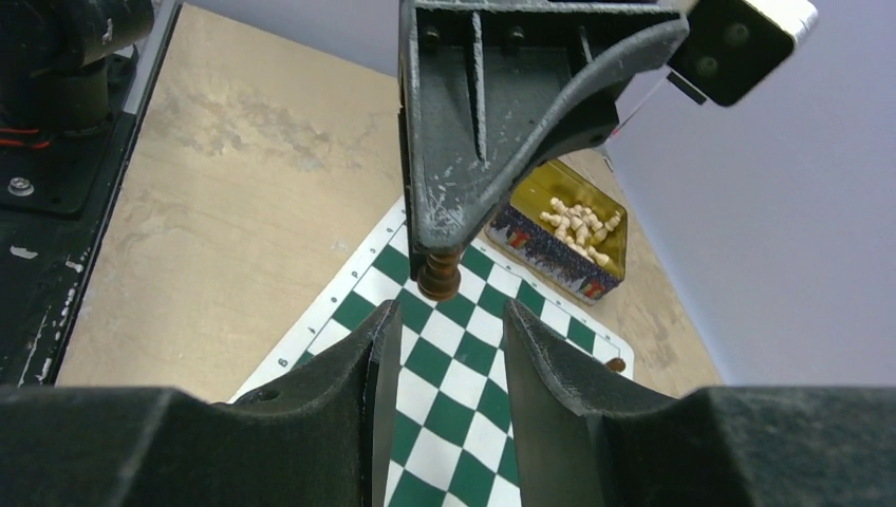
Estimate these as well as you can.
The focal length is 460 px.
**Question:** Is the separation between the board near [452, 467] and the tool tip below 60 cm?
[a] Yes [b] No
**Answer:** [a]

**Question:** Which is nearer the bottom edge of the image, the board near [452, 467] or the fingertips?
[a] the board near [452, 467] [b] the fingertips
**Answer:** [a]

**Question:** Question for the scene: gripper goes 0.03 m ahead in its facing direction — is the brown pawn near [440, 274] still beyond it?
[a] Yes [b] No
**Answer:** [b]

